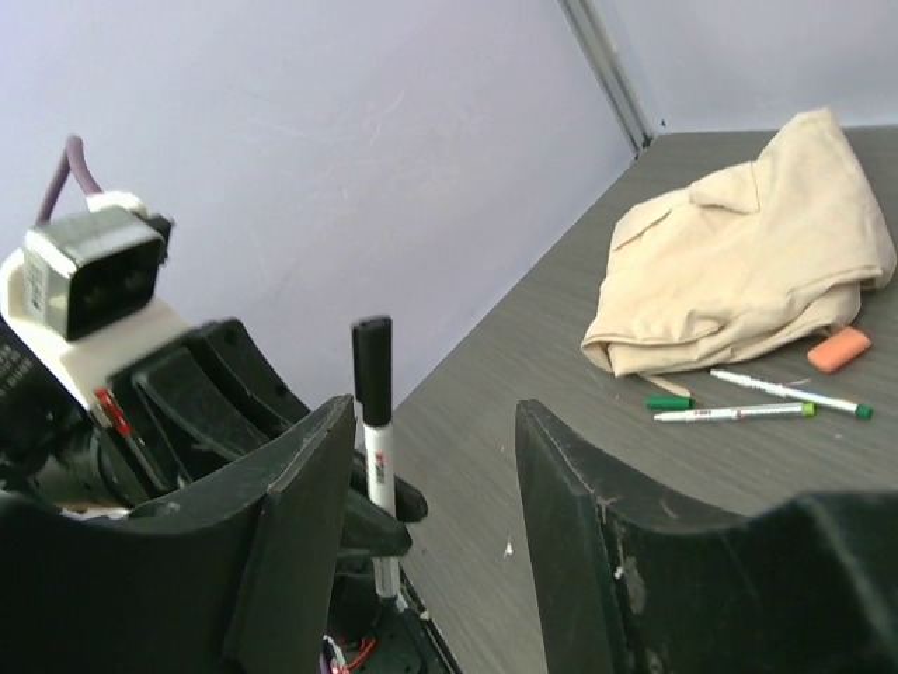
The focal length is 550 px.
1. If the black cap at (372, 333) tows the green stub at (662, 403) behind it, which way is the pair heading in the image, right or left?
Left
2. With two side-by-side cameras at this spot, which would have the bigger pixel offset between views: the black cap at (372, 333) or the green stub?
The black cap
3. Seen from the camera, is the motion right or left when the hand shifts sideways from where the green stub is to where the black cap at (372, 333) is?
Left
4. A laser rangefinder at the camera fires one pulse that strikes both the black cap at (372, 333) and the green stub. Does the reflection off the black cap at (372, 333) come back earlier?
Yes
